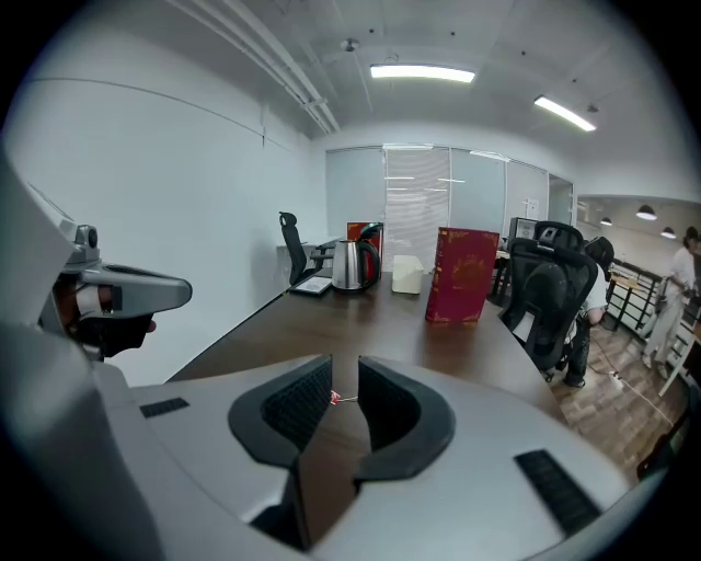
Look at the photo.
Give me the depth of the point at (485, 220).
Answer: Approximately 7.7 ft.
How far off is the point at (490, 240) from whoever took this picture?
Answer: Depth: 1.2 ft.
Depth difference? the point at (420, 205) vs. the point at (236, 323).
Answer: The point at (420, 205) is farther by 3.6 ft.
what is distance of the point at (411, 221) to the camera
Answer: I'd estimate 8.9 ft.
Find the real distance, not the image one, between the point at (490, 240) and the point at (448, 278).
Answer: roughly 0.5 ft
